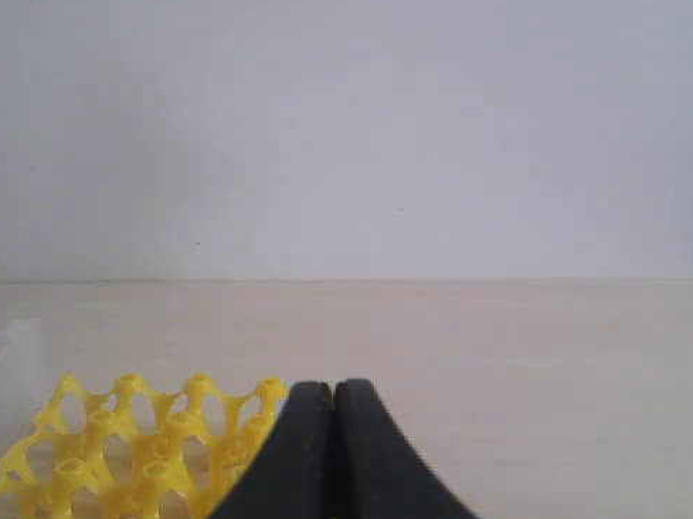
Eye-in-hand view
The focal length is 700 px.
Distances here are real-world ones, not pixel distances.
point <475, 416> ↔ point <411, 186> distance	256 millimetres.
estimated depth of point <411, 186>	691 millimetres.
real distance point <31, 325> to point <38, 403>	61 millimetres.
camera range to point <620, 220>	711 millimetres.
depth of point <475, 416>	516 millimetres.
